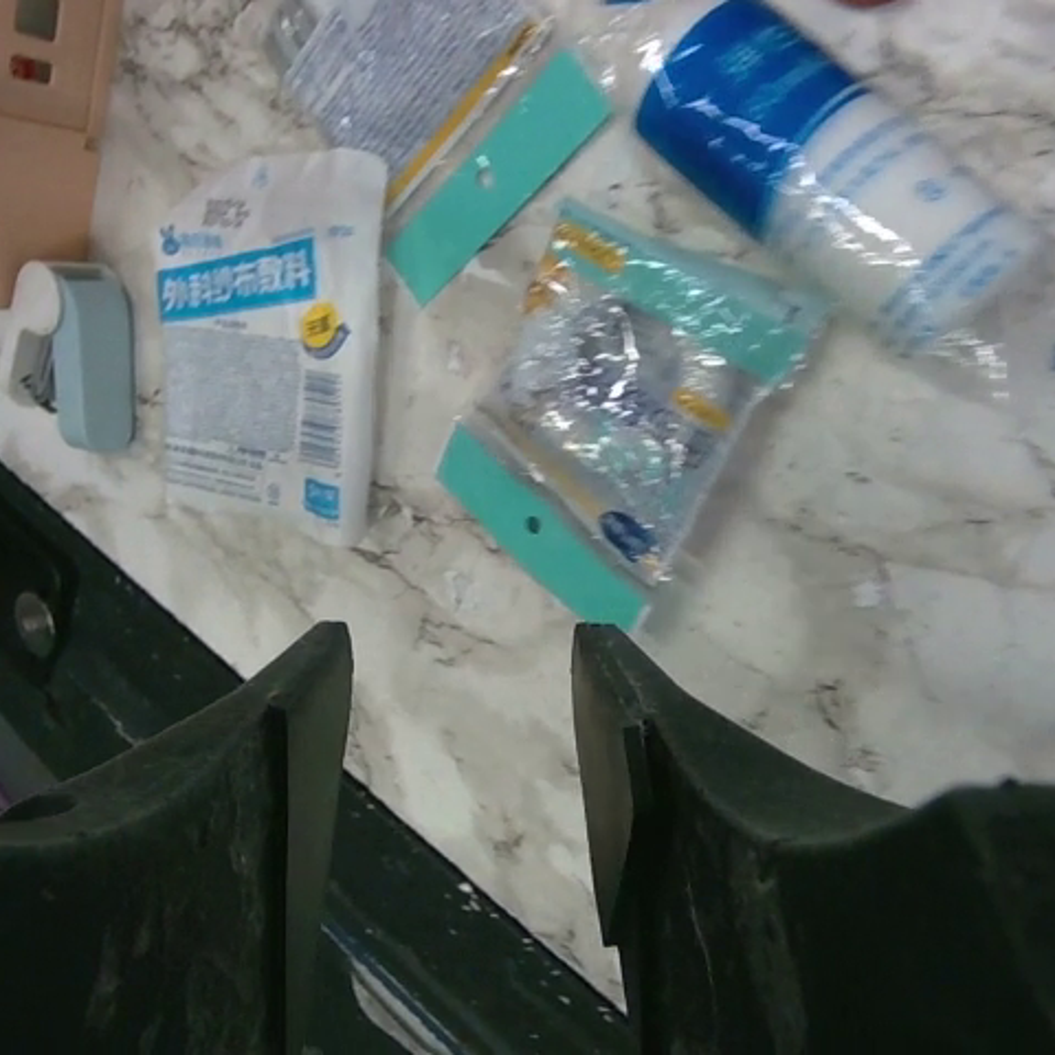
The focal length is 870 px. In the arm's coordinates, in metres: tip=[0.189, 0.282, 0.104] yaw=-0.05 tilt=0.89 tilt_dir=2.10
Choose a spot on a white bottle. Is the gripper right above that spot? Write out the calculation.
White bottle: at (772, 130)
Where the gripper would land: (636, 564)
Error right in the picture ≈ 0.035 m
Error up in the picture ≈ 0.090 m
Picture right, in the arm's axes = (cos(yaw), sin(yaw)) = (cos(-0.05), sin(-0.05)) = (0.999, -0.050)
Picture up, in the arm's axes = (-sin(yaw), cos(yaw)) = (0.050, 0.999)
Move = error right × picture right + error up × picture up = 0.035 × (0.999, -0.050) + 0.090 × (0.050, 0.999) = (0.039, 0.088) m
Goal = tip + move = (0.189, 0.282) + (0.039, 0.088) = (0.228, 0.370) m
Distance to move = √(0.039² + 0.088²) = 0.096 m
Lined up (within 0.02 m)? 0.096 ≥ 0.02, so no
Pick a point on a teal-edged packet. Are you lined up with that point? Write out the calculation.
Teal-edged packet: at (592, 456)
Where the gripper would land: (636, 564)
Error right in the picture ≈ -0.012 m
Error up in the picture ≈ 0.025 m
Picture right, in the arm's axes = (cos(yaw), sin(yaw)) = (cos(-0.05), sin(-0.05)) = (0.999, -0.050)
Picture up, in the arm's axes = (-sin(yaw), cos(yaw)) = (0.050, 0.999)
Move = error right × picture right + error up × picture up = -0.012 × (0.999, -0.050) + 0.025 × (0.050, 0.999) = (-0.011, 0.026) m
Goal = tip + move = (0.189, 0.282) + (-0.011, 0.026) = (0.178, 0.308) m
Distance to move = √((-0.011)² + 0.026²) = 0.028 m
Lined up (within 0.02 m)? 0.028 ≥ 0.02, so no
